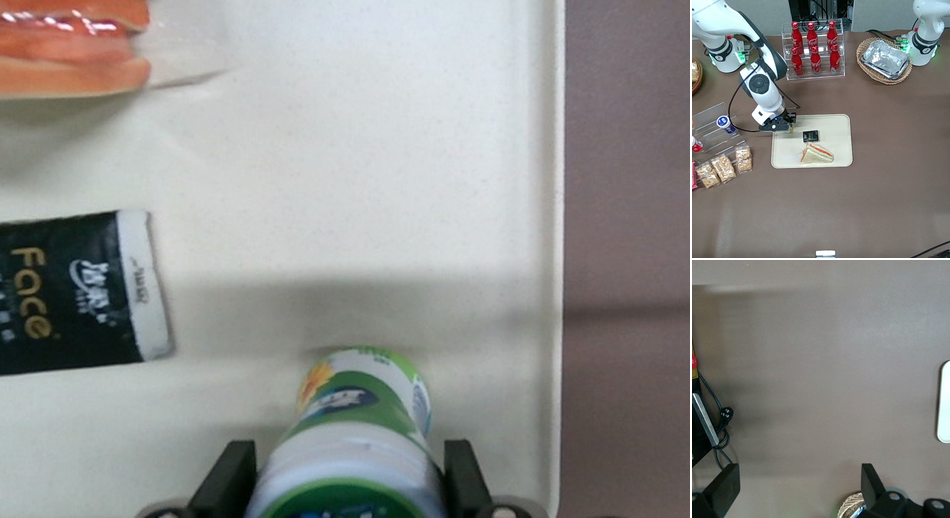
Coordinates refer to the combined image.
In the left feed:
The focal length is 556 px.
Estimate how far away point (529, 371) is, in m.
0.212
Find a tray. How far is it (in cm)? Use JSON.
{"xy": [397, 141], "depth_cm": 20.3}
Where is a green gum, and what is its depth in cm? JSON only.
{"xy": [349, 502], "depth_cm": 13.0}
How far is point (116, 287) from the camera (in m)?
0.187
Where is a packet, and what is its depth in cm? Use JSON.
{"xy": [45, 292], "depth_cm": 18.7}
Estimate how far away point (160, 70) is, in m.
0.202
